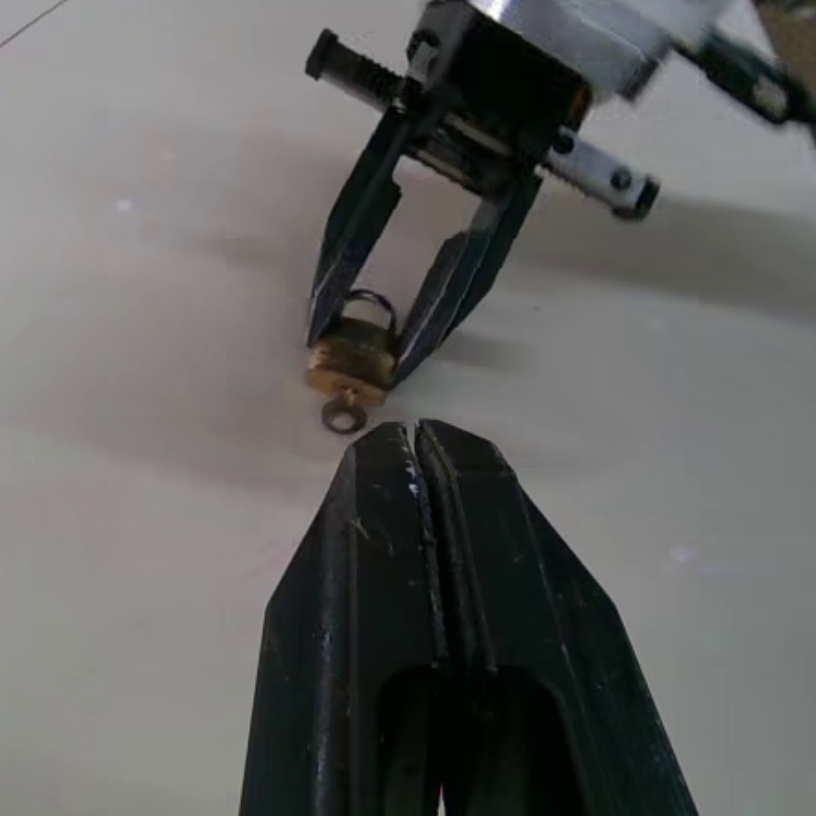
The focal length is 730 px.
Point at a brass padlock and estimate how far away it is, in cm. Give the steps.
Position in the image: (354, 358)
Edges: (309, 362), (395, 362)
Size in the image = 395 − 309 = 86 px
Real size ≈ 2.3 cm
Distance = focal length × real size ÷ size in the image = 730 × 2.3 ÷ 86 = 19.5 cm
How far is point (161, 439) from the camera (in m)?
0.182
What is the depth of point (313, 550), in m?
0.070
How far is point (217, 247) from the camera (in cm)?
23.4
